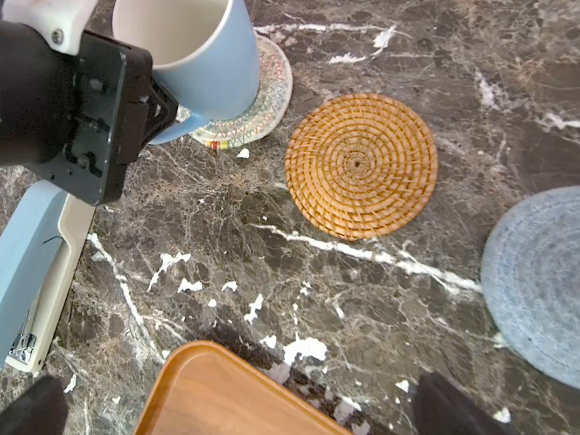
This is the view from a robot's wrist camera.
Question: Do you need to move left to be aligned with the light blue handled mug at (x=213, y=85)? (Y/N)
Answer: Y

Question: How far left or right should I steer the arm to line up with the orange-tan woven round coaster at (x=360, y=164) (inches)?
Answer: Right: 3.7 in

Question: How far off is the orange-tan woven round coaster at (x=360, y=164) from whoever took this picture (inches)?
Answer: 10.5 in

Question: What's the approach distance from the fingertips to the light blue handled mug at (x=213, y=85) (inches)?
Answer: 7.0 in

